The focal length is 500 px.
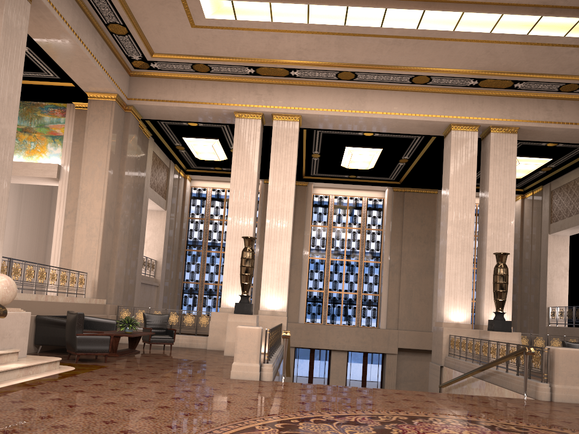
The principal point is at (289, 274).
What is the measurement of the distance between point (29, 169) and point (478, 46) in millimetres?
11632

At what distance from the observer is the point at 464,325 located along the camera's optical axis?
1280 centimetres

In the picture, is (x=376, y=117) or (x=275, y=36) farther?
(x=376, y=117)

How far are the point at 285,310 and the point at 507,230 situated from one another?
242 inches

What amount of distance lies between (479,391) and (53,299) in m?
8.80

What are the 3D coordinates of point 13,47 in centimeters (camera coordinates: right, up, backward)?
(-464, 382, -837)

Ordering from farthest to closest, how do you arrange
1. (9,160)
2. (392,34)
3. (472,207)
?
(472,207) → (392,34) → (9,160)

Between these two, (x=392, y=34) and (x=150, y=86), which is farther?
(x=150, y=86)

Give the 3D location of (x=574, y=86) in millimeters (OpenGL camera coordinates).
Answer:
(7200, 4733, -12573)

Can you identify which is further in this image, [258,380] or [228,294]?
[228,294]

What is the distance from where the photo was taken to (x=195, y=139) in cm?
1608

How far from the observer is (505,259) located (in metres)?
11.6

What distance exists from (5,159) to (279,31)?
6.37 metres

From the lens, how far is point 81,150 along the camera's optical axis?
13.4m

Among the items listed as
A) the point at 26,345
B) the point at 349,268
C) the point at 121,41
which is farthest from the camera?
the point at 349,268

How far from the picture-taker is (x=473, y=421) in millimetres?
5555

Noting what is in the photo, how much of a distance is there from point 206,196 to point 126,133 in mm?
7391

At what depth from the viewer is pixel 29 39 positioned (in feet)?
33.9

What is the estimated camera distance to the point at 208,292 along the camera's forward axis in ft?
67.0

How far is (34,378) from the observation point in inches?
250

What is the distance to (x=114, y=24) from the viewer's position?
11.1 metres

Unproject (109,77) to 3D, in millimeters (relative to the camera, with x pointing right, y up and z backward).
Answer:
(-4353, 4766, -12079)

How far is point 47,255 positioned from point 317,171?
11.7m
